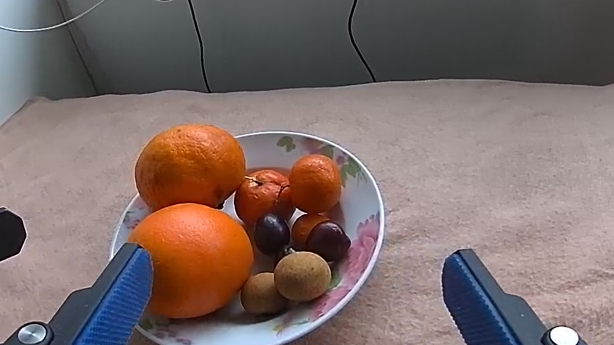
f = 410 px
Query: will need to grip the brown round fruit @ (304, 273), how wide is it
Result: 28 millimetres
